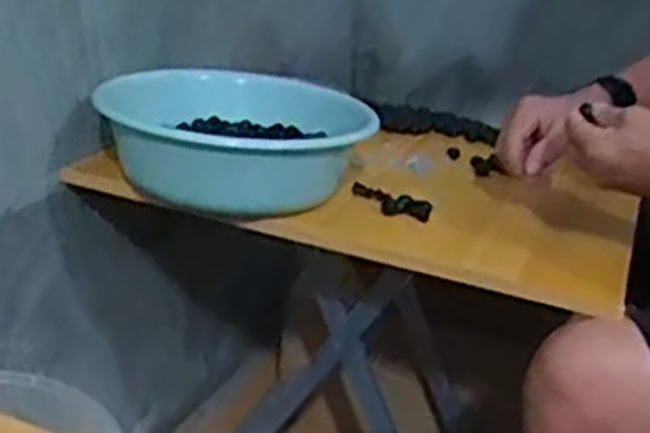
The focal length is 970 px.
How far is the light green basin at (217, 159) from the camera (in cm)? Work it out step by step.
Edges: (97, 113), (377, 115)
Real size ≈ 28.4 cm
Size in pixels = √((377 − 97)² + (115 − 113)²) = 280 px
Distance = focal length × real size / size in pixels = 970 × 28.4 / 280 = 98.4 cm
